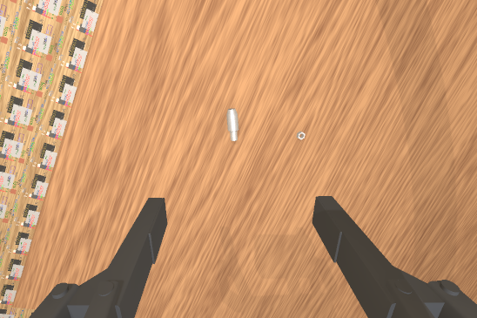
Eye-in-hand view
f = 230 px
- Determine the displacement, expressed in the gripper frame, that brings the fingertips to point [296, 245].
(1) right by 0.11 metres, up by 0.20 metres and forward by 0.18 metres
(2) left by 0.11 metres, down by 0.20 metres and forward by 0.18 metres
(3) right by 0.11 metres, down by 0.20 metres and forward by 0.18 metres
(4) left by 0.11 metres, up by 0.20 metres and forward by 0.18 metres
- 3
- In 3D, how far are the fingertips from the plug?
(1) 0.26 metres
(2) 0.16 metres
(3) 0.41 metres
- 2
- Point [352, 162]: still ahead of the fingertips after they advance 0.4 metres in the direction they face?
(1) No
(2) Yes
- 1
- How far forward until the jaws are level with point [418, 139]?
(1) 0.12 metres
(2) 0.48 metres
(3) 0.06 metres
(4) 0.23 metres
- 4
